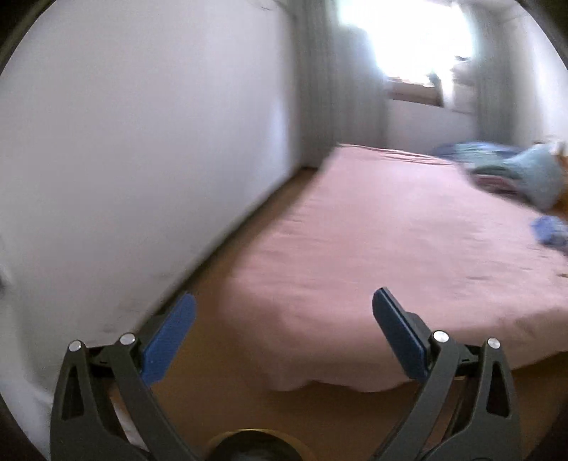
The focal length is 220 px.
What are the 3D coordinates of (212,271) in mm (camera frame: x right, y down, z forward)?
(-417, 221, 1175)

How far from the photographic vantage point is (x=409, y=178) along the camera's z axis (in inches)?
38.70

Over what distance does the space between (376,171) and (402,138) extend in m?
1.391

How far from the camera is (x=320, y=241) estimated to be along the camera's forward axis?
0.618 m

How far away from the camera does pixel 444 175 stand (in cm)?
102.8

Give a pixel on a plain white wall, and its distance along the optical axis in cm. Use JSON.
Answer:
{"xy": [142, 142], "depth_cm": 68.6}

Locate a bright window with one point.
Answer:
(405, 39)

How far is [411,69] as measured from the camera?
63.41 inches

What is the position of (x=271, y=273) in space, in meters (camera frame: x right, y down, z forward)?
(-0.036, 0.100, 0.520)

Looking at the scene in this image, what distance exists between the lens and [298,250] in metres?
0.592

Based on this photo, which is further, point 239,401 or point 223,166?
point 223,166

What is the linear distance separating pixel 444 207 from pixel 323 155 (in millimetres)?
1870

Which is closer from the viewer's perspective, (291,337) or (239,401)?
(291,337)

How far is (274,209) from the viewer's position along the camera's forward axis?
1762mm

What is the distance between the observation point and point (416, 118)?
5.981ft

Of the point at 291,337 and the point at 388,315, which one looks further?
the point at 291,337

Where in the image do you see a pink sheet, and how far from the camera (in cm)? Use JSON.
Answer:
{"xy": [408, 248], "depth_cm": 56.3}

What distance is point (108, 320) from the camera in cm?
61.6

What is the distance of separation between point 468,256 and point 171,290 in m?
1.274

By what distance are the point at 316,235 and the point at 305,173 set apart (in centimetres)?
195.0
